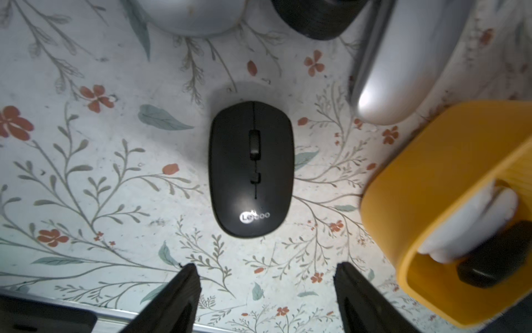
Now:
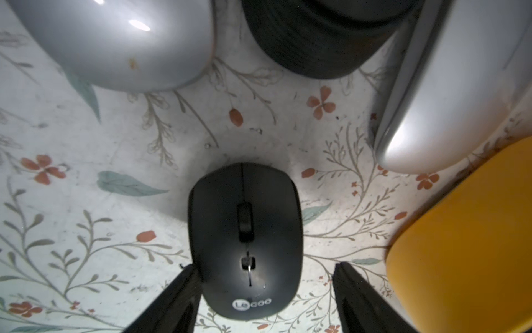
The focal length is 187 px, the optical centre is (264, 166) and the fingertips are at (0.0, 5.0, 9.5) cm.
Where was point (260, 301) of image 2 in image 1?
[261, 214]
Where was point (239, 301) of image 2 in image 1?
[245, 214]
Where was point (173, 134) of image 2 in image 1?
[203, 77]
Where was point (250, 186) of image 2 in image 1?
[259, 117]
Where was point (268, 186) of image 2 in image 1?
[273, 121]
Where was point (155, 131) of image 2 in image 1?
[190, 73]
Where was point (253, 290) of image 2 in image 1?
[257, 203]
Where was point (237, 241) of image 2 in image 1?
[248, 158]
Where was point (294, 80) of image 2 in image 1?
[296, 43]
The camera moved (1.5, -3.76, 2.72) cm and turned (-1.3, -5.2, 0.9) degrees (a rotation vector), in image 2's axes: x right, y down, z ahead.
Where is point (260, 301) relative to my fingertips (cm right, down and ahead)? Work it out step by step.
Same point in image 1: (261, 214)
Lens distortion: small
Corrected for the turn = (261, 214) rotated by (1.3, 5.2, -0.9) degrees = (279, 210)
Shift in y = 210 - 301 = -91 px
Pixels from centre = 210 - 166 = 44 px
Depth = (focal length * move down - pixels from centre * move ahead) / shift = (187 * (-3.76) - 44 * 2.72) / (-91) = (-703.12 - 119.68) / (-91) = -822.8 / (-91) = 9.0 cm
Right of the camera ≈ -0.2 cm
Down from the camera ≈ 6.1 cm
From the fingertips = (right, down, depth) - fingertips = (-0.2, 6.1, 9.0) - (0.0, 5.0, 9.5) = (-0.2, 1.1, -0.5) cm
If I closed now, would that point be between the fingertips? yes
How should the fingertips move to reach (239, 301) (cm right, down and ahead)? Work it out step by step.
Same point in image 1: (245, 214)
Lens distortion: small
Corrected for the turn = (245, 214) rotated by (1.3, 5.2, -0.9) degrees = (263, 209)
Shift in y = 209 - 301 = -92 px
Pixels from centre = 209 - 166 = 43 px
Depth = (focal length * move down - pixels from centre * move ahead) / shift = (187 * (-3.76) - 43 * 2.72) / (-92) = (-703.12 - 116.96) / (-92) = -820.08 / (-92) = 8.9 cm
Right of the camera ≈ -1.2 cm
Down from the camera ≈ 6.1 cm
From the fingertips = (right, down, depth) - fingertips = (-1.2, 6.1, 8.9) - (0.0, 5.0, 9.5) = (-1.2, 1.1, -0.6) cm
If I closed now, would that point be between the fingertips? yes
